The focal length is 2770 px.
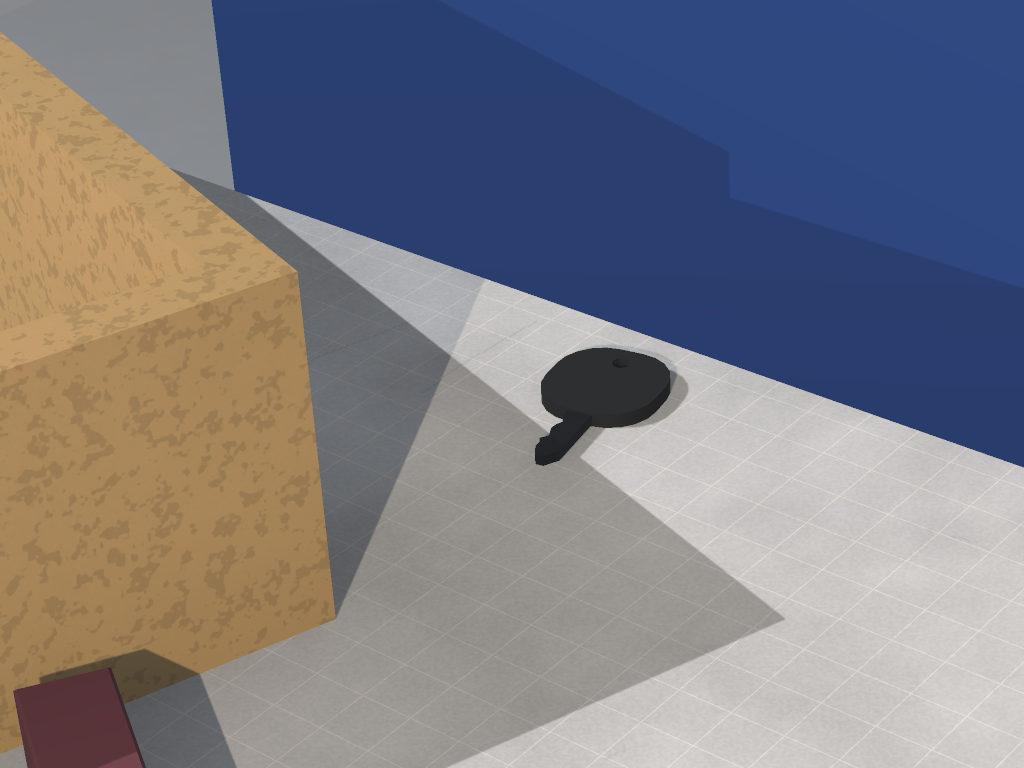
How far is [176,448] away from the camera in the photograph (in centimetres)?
48.7

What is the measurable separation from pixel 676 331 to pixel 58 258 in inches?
22.02

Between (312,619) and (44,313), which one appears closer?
(312,619)

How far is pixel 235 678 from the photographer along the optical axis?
1.670ft

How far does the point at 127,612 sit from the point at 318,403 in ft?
0.347

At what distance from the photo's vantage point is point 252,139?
3.976 feet

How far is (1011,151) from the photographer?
949 millimetres

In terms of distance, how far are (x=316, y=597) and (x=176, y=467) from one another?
0.149ft

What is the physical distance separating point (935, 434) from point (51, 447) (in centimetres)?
60.4

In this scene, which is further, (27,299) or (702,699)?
(27,299)

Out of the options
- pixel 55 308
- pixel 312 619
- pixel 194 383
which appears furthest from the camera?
pixel 55 308

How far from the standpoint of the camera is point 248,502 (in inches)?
19.70

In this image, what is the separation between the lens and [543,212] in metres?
1.113

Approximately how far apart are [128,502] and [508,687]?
0.077 meters

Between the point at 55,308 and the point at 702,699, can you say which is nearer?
the point at 702,699

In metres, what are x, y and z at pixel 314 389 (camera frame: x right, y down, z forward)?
(-0.043, 0.001, 0.596)

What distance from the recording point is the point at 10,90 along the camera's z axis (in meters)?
0.557

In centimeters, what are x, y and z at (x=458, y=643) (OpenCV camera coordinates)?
(-1.0, 4.8, 51.4)

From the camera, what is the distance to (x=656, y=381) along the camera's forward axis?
1.917 ft

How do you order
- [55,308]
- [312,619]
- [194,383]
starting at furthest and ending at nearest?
[55,308] → [312,619] → [194,383]

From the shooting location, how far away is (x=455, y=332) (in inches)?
24.16

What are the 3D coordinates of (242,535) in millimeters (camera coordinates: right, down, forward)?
(-49, 28, 503)

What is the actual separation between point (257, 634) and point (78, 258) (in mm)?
87
